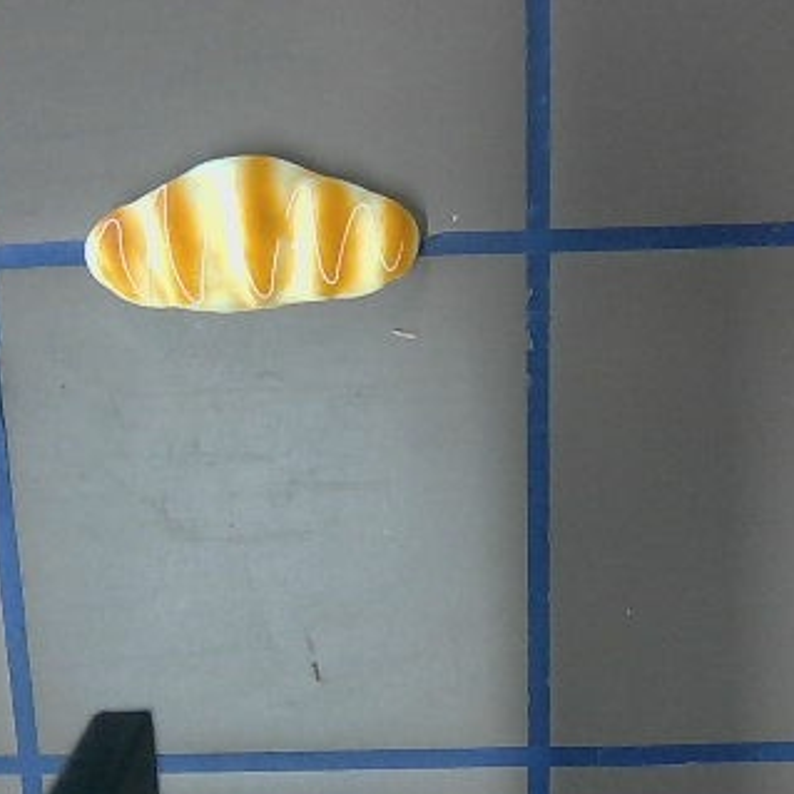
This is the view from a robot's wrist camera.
How long would the toy bread roll be if I held it up to a ruler?
1: 13.3 cm
2: 6.3 cm
3: 28.0 cm
1
Depth reading at the toy bread roll?
1: 101.5 cm
2: 46.9 cm
3: 10.0 cm
4: 21.6 cm
2
What width must the gripper clear to close on the toy bread roll?
1: 6.2 cm
2: 11.6 cm
1
